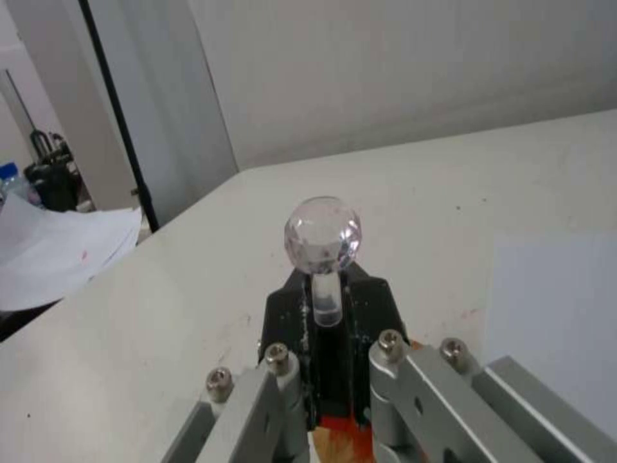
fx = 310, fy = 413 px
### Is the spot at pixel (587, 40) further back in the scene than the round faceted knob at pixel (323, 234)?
Yes.

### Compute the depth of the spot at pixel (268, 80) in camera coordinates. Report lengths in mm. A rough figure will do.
600 mm.

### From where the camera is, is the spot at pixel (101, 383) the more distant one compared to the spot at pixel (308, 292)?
Yes.

